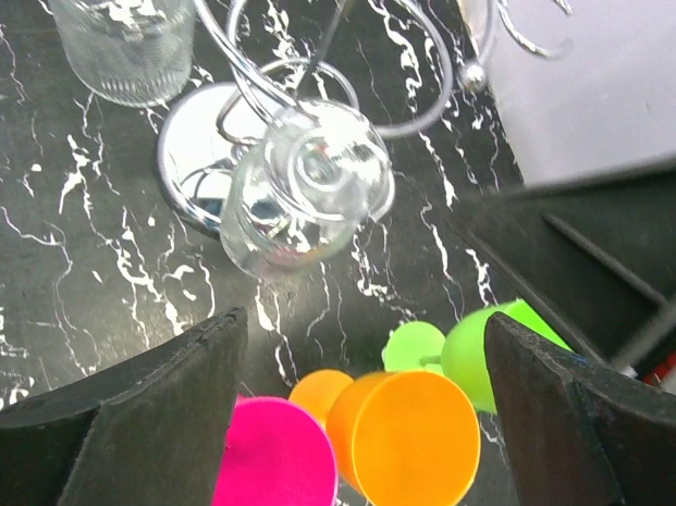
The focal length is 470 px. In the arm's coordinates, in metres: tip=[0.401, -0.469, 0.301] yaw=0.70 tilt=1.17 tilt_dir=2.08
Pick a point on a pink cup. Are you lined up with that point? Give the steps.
Pink cup: pixel (279, 468)
Where the gripper would land if it went straight down: (229, 361)
Gap right in the picture ≈ 0.016 m
Gap up in the picture ≈ -0.067 m
Picture right, in the arm's axes = (cos(yaw), sin(yaw)) = (cos(0.70), sin(0.70)) = (0.765, 0.644)
Picture up, in the arm's axes = (-sin(yaw), cos(yaw)) = (-0.644, 0.765)
Move = gap right × picture right + gap up × picture up = 0.016 × (0.765, 0.644) + (-0.067) × (-0.644, 0.765) = (0.055, -0.041) m
Goal = tip + move = (0.401, -0.469) + (0.055, -0.041) = (0.456, -0.510) m
Length of the move = √(0.055² + (-0.041)²) = 0.069 m
Lined up (within 0.02 m)? 0.069 ≥ 0.02, so no
